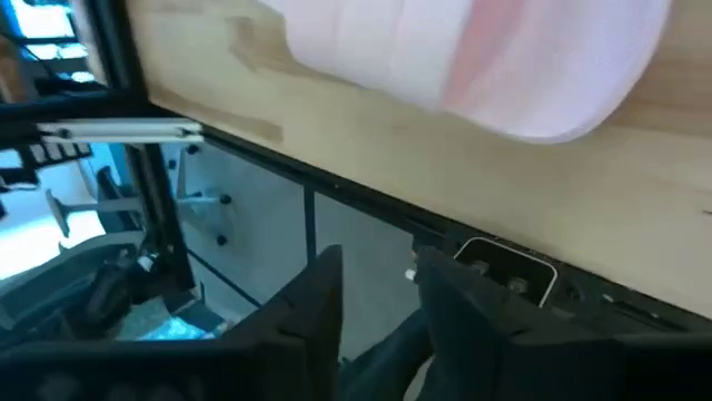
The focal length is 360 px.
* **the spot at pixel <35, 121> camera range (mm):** 341
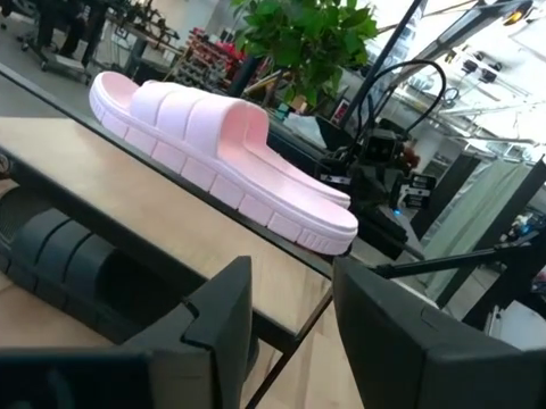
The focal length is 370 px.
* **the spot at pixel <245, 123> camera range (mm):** 340
